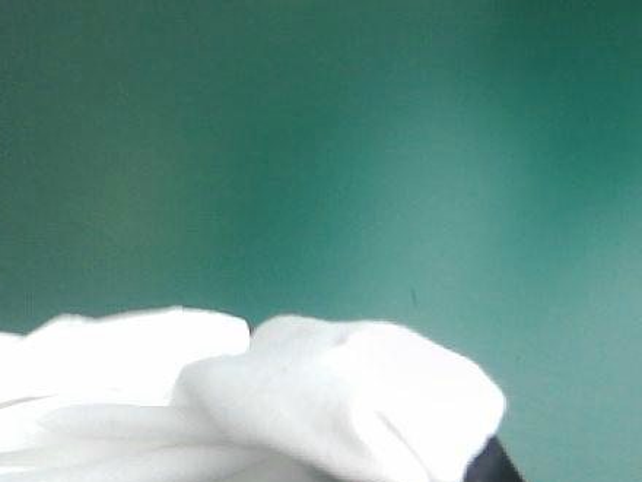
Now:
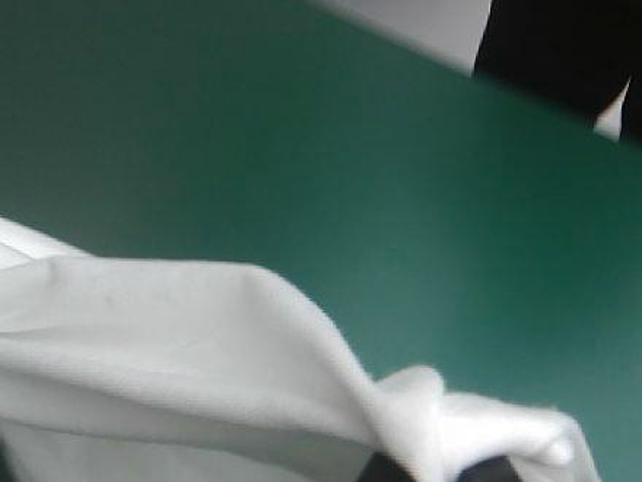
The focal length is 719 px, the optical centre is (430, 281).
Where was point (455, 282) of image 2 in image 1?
[458, 137]
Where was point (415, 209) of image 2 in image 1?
[409, 70]
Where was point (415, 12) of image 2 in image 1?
out of view
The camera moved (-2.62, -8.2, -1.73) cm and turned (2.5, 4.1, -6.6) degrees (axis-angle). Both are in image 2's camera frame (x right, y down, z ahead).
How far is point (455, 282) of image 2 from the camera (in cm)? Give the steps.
Match in image 1: (458, 137)
Lens distortion: small
Without the rotation = (458, 137) rotated by (-2.5, -4.1, 6.6) degrees = (421, 171)
Shift in y = 171 - 282 = -111 px
Pixels from centre = 171 - 281 = -110 px
Depth = (focal length × move down - pixels from centre × move ahead) / shift = (719 × (-8.2) - (-110) × (-1.73)) / (-111) = (-5895.8 - 190.3) / (-111) = -6086.1 / (-111) = 54.8 cm
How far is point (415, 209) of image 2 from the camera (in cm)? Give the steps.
Match in image 1: (409, 70)
Lens distortion: small
Without the rotation = (409, 70) rotated by (-2.5, -4.1, 6.6) degrees = (380, 99)
Shift in y = 99 - 209 = -110 px
Pixels from centre = 99 - 281 = -182 px
Depth = (focal length × move down - pixels from centre × move ahead) / shift = (719 × (-8.2) - (-182) × (-1.73)) / (-110) = (-5895.8 - 314.86) / (-110) = -6210.66 / (-110) = 56.5 cm
